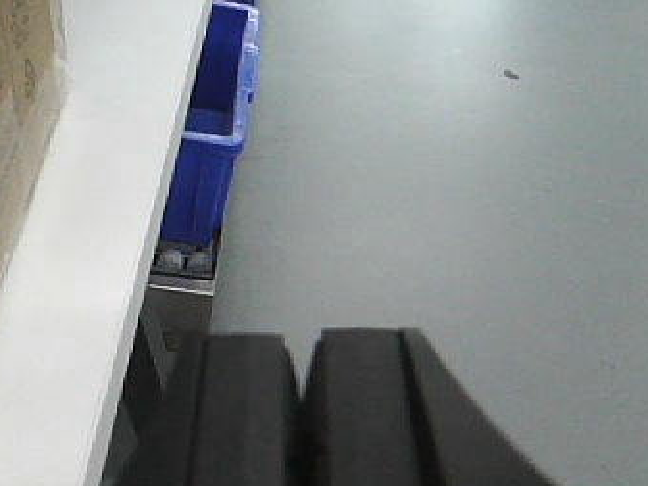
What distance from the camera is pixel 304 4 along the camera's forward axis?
230.0 cm

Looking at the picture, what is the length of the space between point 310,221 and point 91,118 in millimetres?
1159

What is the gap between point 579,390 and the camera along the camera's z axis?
1375 mm

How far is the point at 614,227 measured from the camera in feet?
5.409

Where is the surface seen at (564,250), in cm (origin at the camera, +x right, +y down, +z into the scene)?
(39.8, 1.1, 160.5)

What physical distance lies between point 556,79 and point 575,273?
1.999 feet

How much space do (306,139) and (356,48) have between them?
38.2cm

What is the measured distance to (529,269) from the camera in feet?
5.142

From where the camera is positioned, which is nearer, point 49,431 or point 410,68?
point 49,431

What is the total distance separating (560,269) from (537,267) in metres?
0.036

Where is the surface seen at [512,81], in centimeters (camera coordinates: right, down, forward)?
(40.2, -34.5, 201.6)

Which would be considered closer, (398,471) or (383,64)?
(398,471)

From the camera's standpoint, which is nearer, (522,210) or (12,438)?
(12,438)

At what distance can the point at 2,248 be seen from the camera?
0.402 m

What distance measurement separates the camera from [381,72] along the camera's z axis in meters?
2.046

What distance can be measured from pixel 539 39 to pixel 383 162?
2.007 ft

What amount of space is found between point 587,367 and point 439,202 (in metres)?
0.419

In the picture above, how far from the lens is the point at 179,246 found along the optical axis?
4.566 feet

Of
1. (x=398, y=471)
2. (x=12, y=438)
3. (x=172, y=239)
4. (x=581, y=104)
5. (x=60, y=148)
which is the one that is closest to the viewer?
(x=398, y=471)

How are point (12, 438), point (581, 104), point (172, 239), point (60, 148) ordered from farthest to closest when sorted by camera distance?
1. point (581, 104)
2. point (172, 239)
3. point (60, 148)
4. point (12, 438)

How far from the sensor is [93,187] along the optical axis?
46.0cm

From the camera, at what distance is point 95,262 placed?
0.422m

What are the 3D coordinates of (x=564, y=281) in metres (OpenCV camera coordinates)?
(0.382, 0.059, 1.545)
